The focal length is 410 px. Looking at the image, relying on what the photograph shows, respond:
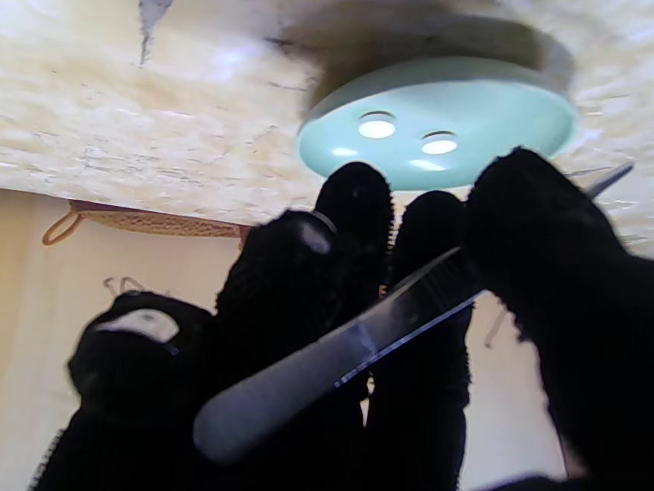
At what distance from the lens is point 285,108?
17.5 cm

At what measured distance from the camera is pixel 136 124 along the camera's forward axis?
194 millimetres

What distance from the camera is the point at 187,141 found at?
0.691 feet

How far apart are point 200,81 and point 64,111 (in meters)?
0.076

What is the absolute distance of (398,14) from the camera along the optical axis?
4.75 inches

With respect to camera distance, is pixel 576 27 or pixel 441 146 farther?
pixel 441 146

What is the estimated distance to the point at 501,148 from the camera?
0.174 meters

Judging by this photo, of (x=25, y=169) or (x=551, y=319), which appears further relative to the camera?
(x=25, y=169)

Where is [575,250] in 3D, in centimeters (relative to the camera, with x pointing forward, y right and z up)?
(6.7, 3.9, -0.1)

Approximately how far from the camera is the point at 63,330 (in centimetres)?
29.9

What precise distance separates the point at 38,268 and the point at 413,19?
0.315 metres

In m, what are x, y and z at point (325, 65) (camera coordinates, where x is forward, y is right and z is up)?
(0.145, -0.001, 0.063)

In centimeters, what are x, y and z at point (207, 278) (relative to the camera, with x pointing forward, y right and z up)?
(38.0, -11.3, -3.1)

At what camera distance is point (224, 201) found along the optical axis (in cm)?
32.4

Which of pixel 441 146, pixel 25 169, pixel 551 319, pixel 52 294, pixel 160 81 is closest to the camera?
pixel 551 319

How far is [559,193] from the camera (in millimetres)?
74

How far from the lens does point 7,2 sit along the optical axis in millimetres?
114

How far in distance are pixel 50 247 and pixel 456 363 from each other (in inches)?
12.71

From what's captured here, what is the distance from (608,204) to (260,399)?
1.077ft

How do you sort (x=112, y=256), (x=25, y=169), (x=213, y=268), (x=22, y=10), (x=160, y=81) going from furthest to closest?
(x=213, y=268) > (x=112, y=256) > (x=25, y=169) > (x=160, y=81) > (x=22, y=10)

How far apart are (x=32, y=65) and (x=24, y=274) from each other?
8.20 inches

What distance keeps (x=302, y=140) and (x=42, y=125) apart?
0.450 ft

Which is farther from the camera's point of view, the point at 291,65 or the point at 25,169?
the point at 25,169
